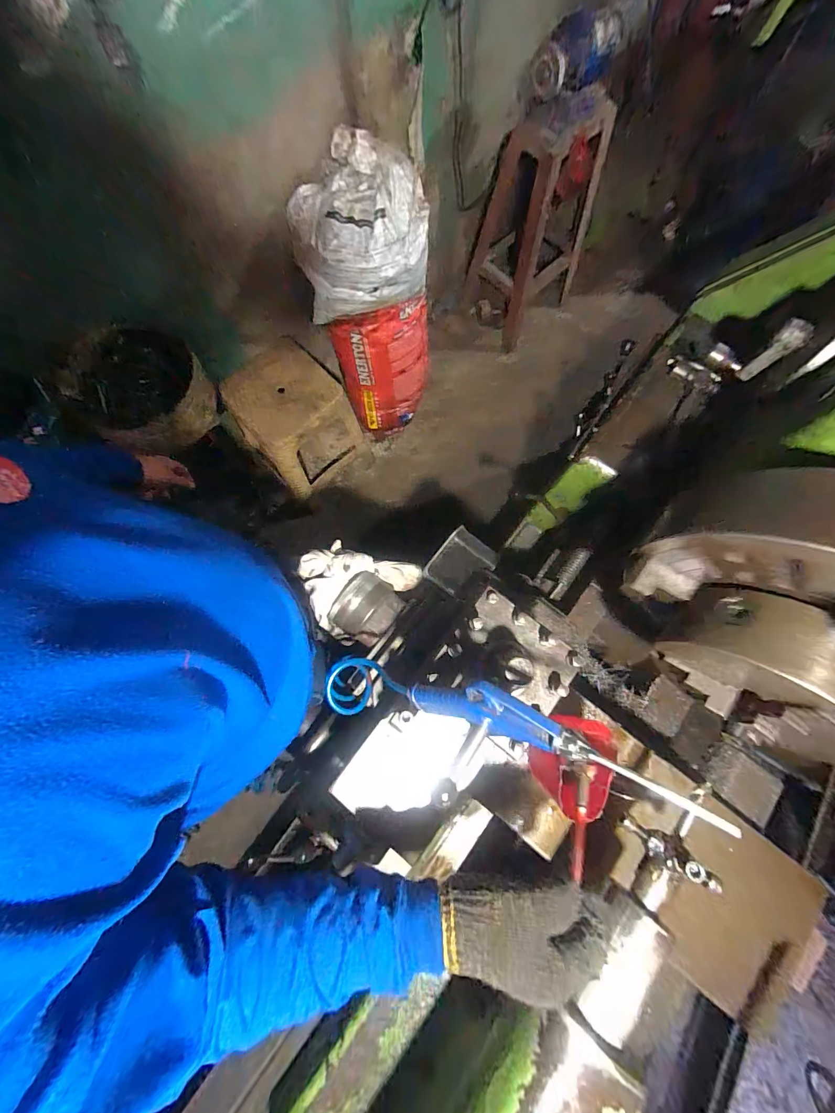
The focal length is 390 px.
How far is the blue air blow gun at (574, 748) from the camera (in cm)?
31.8
